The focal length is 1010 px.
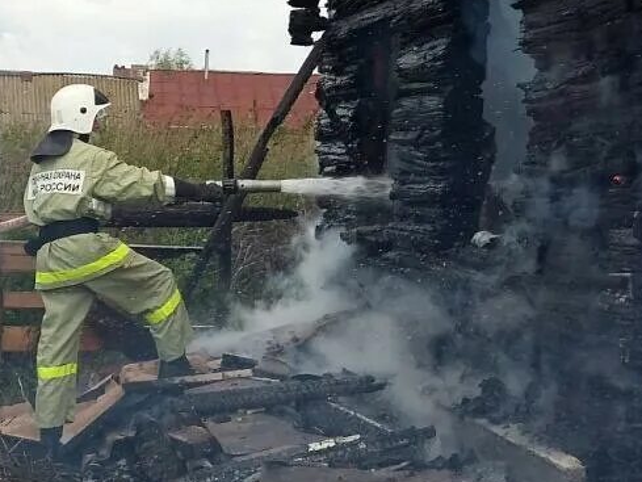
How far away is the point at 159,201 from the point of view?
750 centimetres

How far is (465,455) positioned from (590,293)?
55.2 inches

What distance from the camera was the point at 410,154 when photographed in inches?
293

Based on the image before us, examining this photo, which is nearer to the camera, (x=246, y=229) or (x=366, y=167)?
(x=366, y=167)

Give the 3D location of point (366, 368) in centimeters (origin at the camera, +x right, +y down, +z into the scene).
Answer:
(34, 97, 788)

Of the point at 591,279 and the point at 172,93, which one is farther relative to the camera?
the point at 172,93

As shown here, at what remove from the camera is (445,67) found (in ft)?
22.9

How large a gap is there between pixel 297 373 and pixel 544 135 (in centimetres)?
299

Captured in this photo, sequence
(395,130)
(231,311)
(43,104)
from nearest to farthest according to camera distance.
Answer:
(395,130) < (231,311) < (43,104)

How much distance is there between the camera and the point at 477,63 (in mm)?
7080

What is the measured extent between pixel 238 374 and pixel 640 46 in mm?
4011

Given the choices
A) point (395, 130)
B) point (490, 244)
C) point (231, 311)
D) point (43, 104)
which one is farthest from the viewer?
point (43, 104)

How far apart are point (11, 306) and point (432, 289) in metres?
3.74

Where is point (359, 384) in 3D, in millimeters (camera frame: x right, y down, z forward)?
(246, 970, 7024)

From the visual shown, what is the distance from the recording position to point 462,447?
6158mm

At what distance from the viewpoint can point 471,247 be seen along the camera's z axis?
6.66 m

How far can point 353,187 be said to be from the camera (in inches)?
343

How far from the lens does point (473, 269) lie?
665cm

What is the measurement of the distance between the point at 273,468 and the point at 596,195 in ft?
7.04

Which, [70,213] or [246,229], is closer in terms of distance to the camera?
[70,213]

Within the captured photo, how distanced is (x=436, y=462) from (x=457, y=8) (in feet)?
9.98

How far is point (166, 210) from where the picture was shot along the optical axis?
8.64 metres

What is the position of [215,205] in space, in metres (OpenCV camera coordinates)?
(-0.97, -0.33, 9.21)
